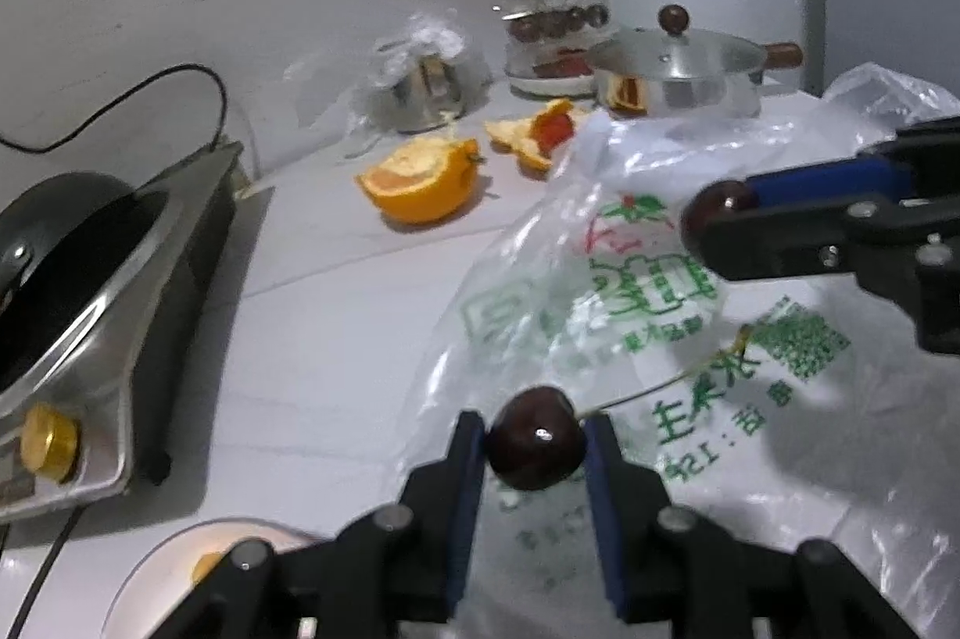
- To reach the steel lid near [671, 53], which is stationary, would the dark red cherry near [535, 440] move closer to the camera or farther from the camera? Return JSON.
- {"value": "farther"}
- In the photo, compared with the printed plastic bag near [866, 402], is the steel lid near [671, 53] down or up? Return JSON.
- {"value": "up"}
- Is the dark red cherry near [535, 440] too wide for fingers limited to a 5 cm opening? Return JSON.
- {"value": false}
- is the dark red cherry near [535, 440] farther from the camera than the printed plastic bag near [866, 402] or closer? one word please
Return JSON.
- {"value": "closer"}
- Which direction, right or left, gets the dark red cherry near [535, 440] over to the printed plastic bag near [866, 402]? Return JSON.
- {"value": "right"}
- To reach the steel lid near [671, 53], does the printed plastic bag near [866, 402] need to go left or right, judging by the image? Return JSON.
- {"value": "left"}
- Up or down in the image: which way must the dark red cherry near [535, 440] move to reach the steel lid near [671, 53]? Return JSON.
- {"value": "up"}
